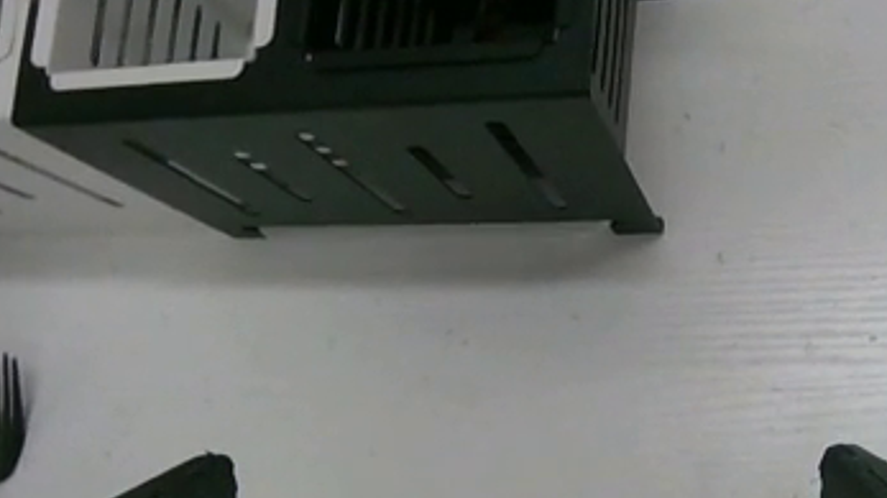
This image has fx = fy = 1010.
Left of the end effector or right of it, where's the copper spoon @ (492, 8)?
Options: right | left
left
The dark fork @ (3, 422), left or right of the fingertips, and how much?
Options: 24.3 cm left | 24.3 cm right
24.3 cm left
How far ahead of your fingertips is the copper spoon @ (492, 8), counting only the way the gripper faces?
Options: 45.9 cm | 21.6 cm | 97.6 cm
21.6 cm
